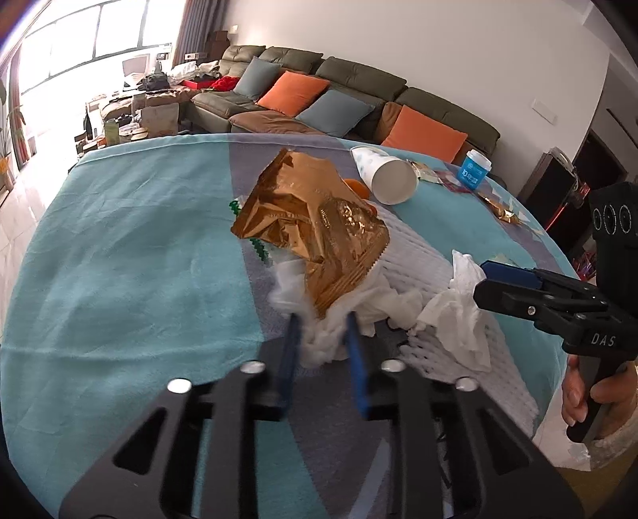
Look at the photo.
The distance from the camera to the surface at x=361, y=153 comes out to 29.0 centimeters.
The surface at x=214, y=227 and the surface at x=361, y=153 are 21.1 centimeters apart.
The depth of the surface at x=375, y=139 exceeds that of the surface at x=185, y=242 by 126.3 centimeters.
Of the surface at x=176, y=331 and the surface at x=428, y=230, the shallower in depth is the surface at x=176, y=331.
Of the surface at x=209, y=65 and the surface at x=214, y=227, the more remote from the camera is the surface at x=209, y=65.
